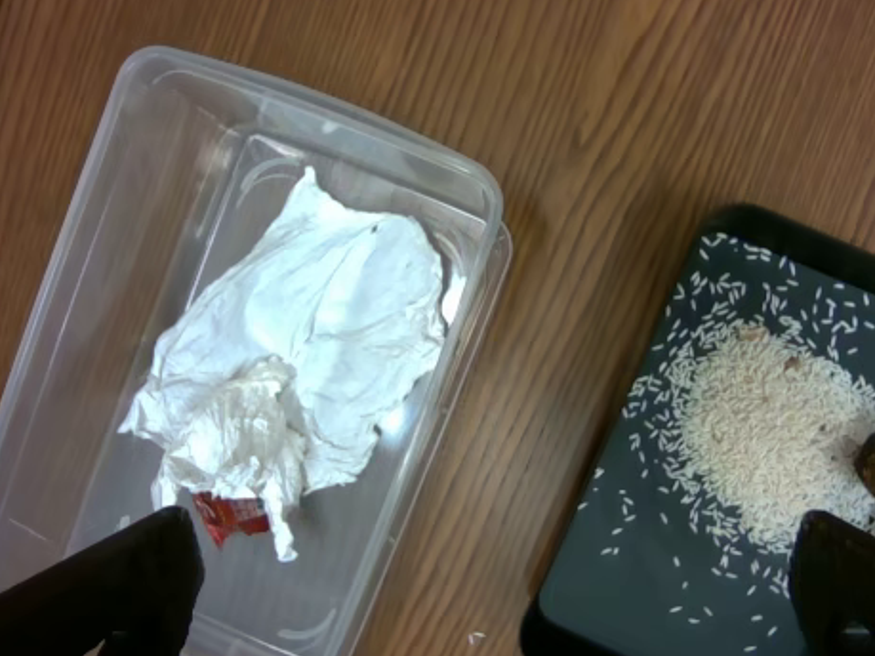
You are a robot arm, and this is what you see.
<question>Quick check: fingertips to the black tray at column 601, row 616, along the approach axis, how far? [meters]</question>
<answer>0.186 m.</answer>
<question>Please say whether the black tray at column 601, row 616 lies to the right of the robot's hand.</question>
<answer>Yes.</answer>
